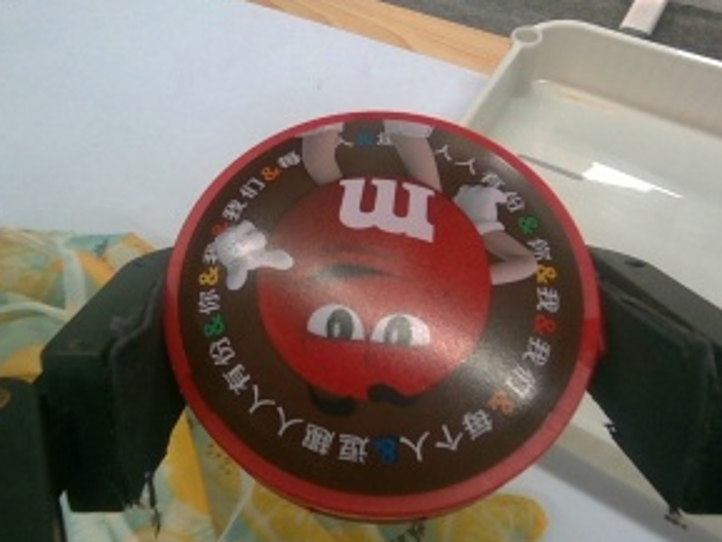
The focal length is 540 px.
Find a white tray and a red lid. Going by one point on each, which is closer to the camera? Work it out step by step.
White tray: at (698, 156), depth: about 28.1 cm
Red lid: at (383, 305), depth: about 8.1 cm
Comparison: 8.1 < 28.1
Closer to the camera: red lid
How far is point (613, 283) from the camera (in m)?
0.087
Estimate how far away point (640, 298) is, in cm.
8.2
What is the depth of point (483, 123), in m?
0.286
